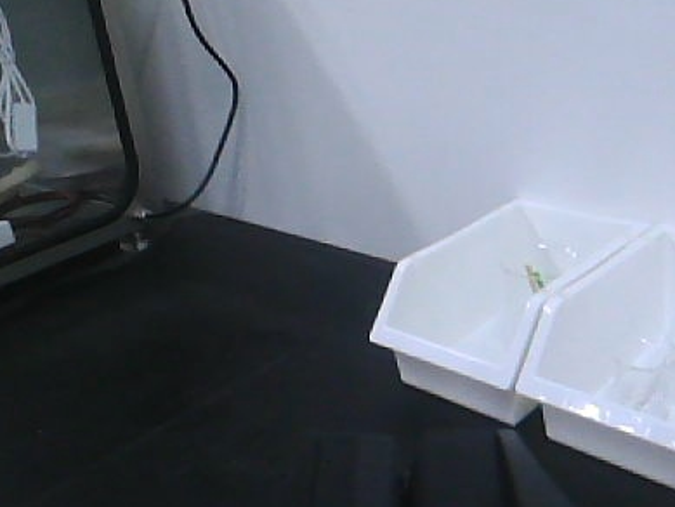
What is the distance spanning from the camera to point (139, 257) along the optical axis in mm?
1175

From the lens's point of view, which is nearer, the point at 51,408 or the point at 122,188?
the point at 51,408

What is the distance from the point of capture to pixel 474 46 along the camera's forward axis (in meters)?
0.837

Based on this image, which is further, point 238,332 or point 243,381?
point 238,332

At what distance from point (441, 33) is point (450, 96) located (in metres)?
0.064

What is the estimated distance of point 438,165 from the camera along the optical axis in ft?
3.056

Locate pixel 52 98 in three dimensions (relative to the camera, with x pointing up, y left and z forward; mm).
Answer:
(187, 340, 1069)

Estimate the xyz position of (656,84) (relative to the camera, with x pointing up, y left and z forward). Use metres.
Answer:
(0.144, -0.270, 0.713)

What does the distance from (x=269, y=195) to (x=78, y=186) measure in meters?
0.241

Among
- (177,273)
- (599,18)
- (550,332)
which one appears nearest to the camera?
(550,332)

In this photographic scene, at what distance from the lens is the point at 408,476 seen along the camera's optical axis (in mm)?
101

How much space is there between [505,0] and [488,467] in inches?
29.52

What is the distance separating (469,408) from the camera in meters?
0.724

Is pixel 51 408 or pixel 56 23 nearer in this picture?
pixel 51 408

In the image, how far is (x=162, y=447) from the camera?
2.455ft

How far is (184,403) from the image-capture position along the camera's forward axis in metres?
0.810

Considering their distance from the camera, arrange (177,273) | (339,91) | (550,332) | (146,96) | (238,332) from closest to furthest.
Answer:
1. (550,332)
2. (238,332)
3. (339,91)
4. (177,273)
5. (146,96)

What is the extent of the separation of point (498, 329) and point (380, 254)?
0.263 meters

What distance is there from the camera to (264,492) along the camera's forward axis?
0.666 metres

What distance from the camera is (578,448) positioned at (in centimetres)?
64.7

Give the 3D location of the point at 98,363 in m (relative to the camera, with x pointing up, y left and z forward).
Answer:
(-0.114, 0.246, 0.907)

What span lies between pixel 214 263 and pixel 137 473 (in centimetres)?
43.4

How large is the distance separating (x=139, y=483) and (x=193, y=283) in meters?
0.395
